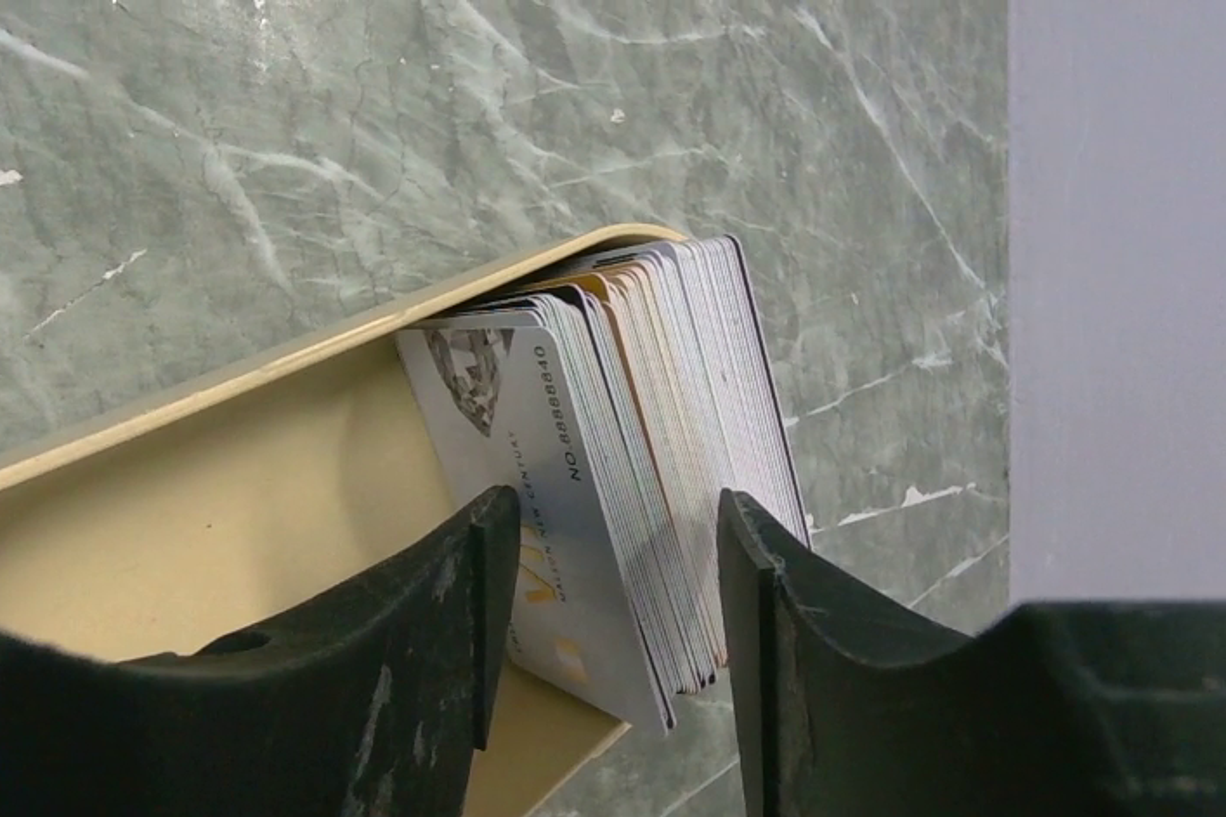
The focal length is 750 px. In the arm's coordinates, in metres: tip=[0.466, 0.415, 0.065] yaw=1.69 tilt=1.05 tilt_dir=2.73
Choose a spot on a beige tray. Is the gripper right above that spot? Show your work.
Beige tray: at (120, 542)
Where the gripper would land: (617, 507)
Error right in the image ≈ -0.076 m
Error up in the image ≈ -0.005 m
Image right, in the arm's axes = (cos(yaw), sin(yaw)) = (cos(1.69), sin(1.69)) = (-0.119, 0.993)
Image up, in the arm's axes = (-sin(yaw), cos(yaw)) = (-0.993, -0.119)
Move = error right · image right + error up · image up = -0.076 · (-0.119, 0.993) + (-0.005) · (-0.993, -0.119) = (0.014, -0.075) m
Target = tip + move = (0.466, 0.415) + (0.014, -0.075) = (0.480, 0.340) m
Distance to move = √(0.014² + (-0.075)²) = 0.076 m
Lined up (within 0.02 m)? 0.076 ≥ 0.02, so no
